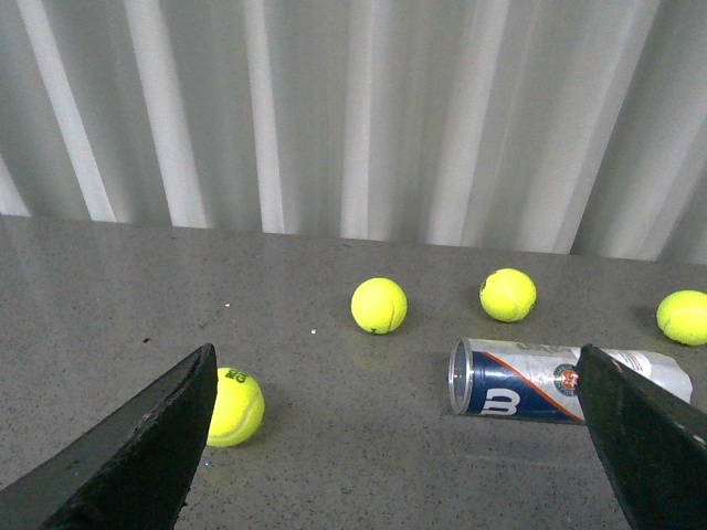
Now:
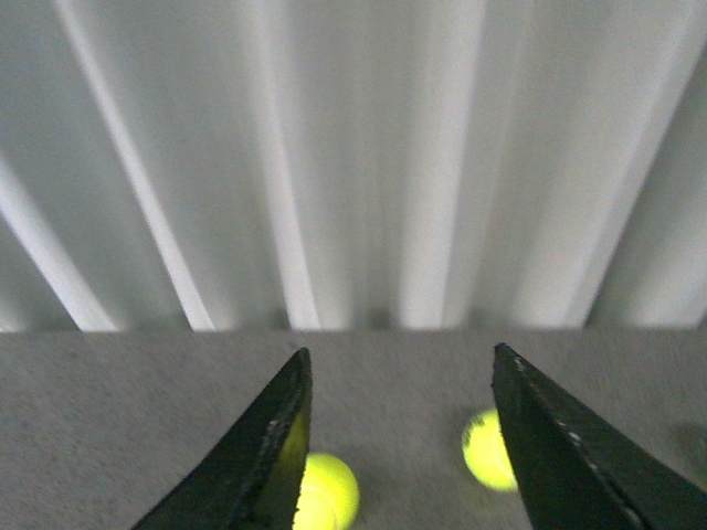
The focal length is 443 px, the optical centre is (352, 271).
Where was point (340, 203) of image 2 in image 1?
[399, 124]
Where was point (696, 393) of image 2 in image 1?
[651, 293]
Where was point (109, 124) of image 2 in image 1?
[255, 44]
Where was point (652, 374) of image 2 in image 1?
[619, 281]
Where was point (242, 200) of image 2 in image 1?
[328, 117]
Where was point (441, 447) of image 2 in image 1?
[462, 303]
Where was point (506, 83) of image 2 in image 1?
[521, 40]
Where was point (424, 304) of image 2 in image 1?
[451, 214]
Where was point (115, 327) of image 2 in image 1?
[205, 223]
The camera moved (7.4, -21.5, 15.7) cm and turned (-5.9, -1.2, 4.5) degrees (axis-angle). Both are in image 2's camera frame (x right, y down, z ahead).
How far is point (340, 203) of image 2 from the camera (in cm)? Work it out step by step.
Match in image 1: (399, 124)
Lens distortion: small
Without the rotation = (399, 124) rotated by (5.9, 1.2, -4.5) degrees = (397, 67)
Disparity in y = 67 - 203 = -136 px
Pixels from centre = 67 - 271 = -204 px
Depth = (focal length × move down - pixels from centre × move ahead) / disparity = (443 × (-21.5) - (-204) × 15.7) / (-136) = (-9524.5 - (-3202.8)) / (-136) = -6321.7 / (-136) = 46.5 cm
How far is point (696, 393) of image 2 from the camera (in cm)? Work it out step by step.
Match in image 1: (651, 293)
Lens distortion: small
Without the rotation = (651, 293) rotated by (5.9, 1.2, -4.5) degrees = (665, 223)
Disparity in y = 223 - 393 = -170 px
Pixels from centre = 223 - 271 = -48 px
Depth = (focal length × move down - pixels from centre × move ahead) / disparity = (443 × (-21.5) - (-48) × 15.7) / (-170) = (-9524.5 - (-753.6)) / (-170) = -8770.9 / (-170) = 51.6 cm
